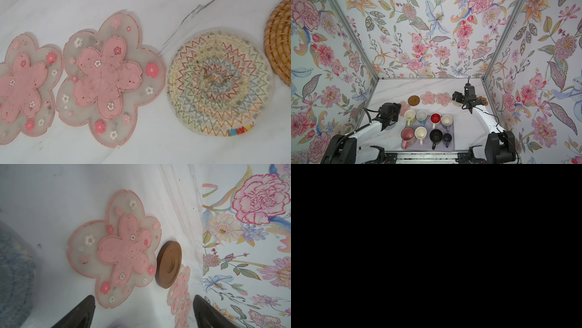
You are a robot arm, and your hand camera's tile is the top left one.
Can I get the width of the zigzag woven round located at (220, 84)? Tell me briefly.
Around 103mm across.
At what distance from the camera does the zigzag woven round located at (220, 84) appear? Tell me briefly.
Roughly 244mm from the viewpoint.
